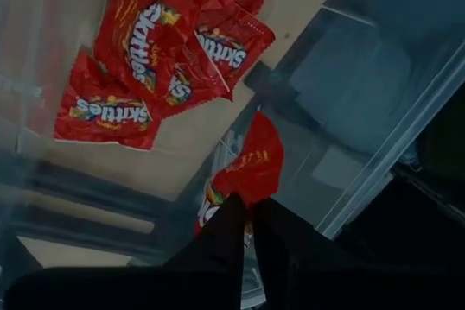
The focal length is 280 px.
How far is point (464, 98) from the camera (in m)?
0.476
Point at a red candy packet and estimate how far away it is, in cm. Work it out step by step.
Pixel: (104, 116)
Edges: (64, 93), (159, 125)
Size in pixels = √((159 - 64)² + (125 - 93)²) = 100 px
Real size ≈ 7.7 cm
Distance = focal length × real size / size in pixels = 280 × 7.7 / 100 = 21.6 cm
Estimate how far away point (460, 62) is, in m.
0.126
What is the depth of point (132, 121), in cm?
23.1
